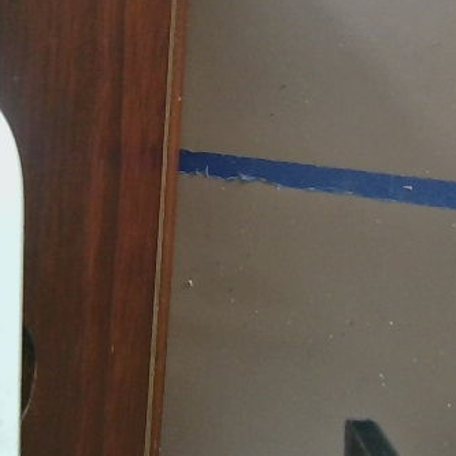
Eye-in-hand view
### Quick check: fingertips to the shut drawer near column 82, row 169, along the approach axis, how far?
4.2 cm

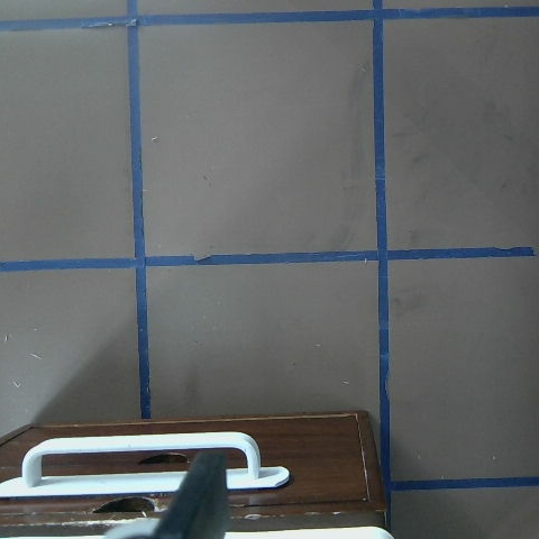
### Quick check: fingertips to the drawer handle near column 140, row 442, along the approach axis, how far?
19.8 cm

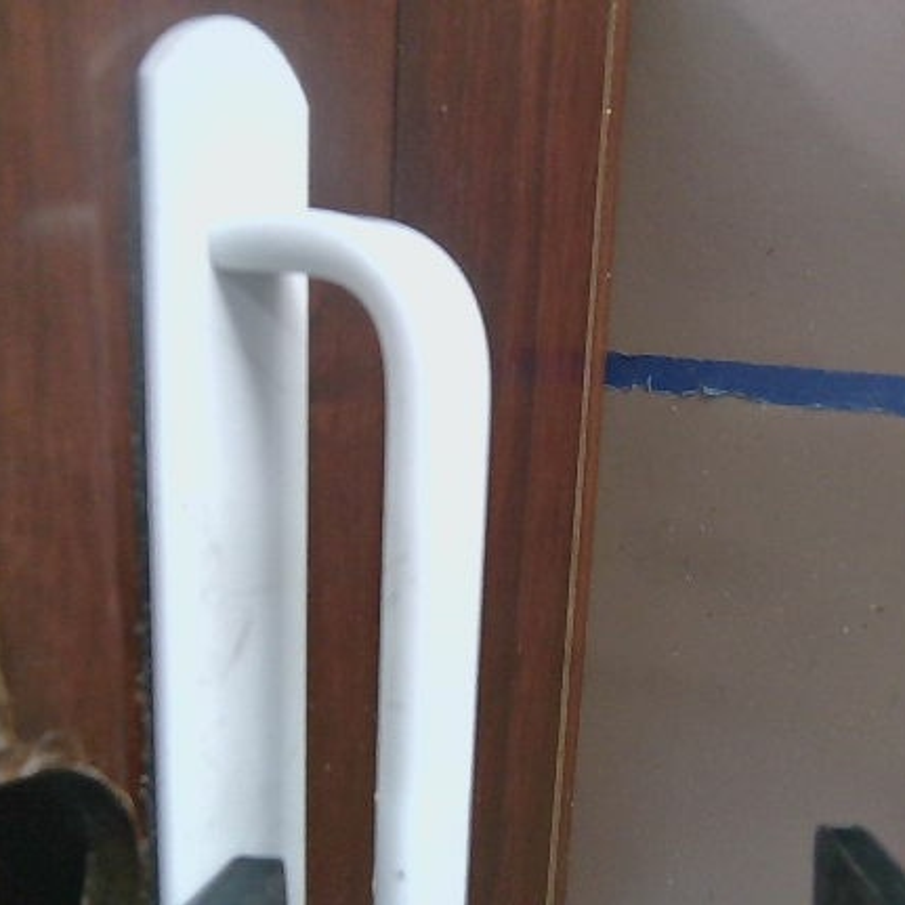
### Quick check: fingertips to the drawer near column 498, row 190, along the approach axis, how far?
4.6 cm

